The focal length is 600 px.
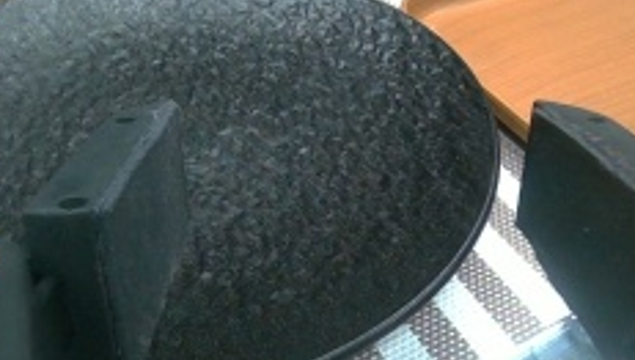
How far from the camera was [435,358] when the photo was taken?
161 mm

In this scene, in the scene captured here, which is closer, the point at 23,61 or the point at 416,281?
the point at 416,281

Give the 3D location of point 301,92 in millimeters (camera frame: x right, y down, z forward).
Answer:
(-6, -33, 225)

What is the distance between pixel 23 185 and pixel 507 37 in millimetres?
205

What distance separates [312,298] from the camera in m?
0.159

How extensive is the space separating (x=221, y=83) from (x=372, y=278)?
0.108 metres

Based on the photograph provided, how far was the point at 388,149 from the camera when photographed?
0.199m

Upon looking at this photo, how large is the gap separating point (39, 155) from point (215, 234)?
7.3 cm

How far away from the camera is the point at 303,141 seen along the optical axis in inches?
8.24

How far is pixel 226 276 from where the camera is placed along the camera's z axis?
0.167m

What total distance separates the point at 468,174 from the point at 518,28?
0.394 ft

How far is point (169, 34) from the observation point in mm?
242

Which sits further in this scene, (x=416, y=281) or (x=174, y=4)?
(x=174, y=4)

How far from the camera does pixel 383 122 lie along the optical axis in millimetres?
208

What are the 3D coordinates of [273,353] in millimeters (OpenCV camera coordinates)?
(-11, 42, 145)

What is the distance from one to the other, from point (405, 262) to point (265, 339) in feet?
0.145

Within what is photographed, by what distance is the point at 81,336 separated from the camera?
0.249 feet

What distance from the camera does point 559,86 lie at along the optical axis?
0.241 m

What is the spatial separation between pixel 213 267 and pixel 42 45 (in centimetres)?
12.5

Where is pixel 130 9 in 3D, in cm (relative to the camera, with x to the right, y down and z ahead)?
(-7.7, -7.0, 24.5)
